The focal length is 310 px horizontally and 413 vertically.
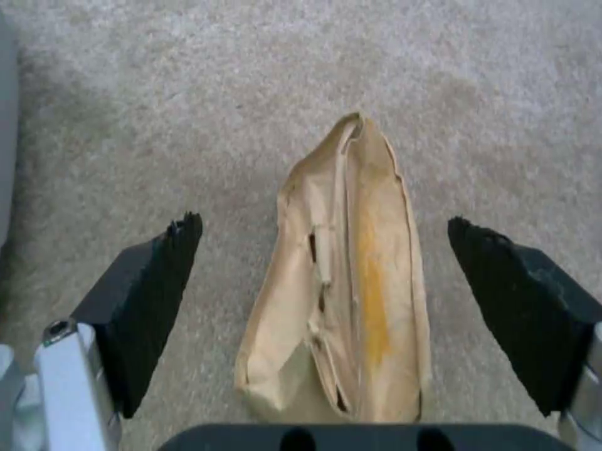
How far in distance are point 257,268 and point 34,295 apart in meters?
0.14

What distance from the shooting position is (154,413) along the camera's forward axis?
177 millimetres

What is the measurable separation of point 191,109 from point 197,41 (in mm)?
66

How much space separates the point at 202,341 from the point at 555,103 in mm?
396

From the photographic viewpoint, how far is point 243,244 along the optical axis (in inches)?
8.79

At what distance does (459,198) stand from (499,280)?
18.7 cm

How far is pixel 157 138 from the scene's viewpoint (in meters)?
0.25

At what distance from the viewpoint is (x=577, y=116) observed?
1.066ft

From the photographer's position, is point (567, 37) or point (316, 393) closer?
point (316, 393)

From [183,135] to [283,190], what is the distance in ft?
0.30

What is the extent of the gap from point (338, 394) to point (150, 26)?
0.30 m

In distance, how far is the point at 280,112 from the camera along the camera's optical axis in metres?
0.28

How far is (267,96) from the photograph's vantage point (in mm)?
281

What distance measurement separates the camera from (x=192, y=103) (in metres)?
0.27

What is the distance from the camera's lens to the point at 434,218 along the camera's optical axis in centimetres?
25.2

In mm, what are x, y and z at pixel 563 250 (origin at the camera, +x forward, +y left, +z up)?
(256, -220, -16)

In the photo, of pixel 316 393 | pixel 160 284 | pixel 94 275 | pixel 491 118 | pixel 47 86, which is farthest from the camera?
pixel 491 118

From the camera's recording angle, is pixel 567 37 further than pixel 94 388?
Yes

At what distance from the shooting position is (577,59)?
365 mm

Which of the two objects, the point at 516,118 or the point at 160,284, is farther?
the point at 516,118

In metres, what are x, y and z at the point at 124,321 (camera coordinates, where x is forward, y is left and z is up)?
(0.074, 0.043, -0.018)

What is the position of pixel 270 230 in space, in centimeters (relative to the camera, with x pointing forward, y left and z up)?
(23.0, 2.4, -0.3)

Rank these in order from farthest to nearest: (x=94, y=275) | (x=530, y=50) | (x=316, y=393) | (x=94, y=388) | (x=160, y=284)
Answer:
(x=530, y=50), (x=94, y=275), (x=316, y=393), (x=160, y=284), (x=94, y=388)
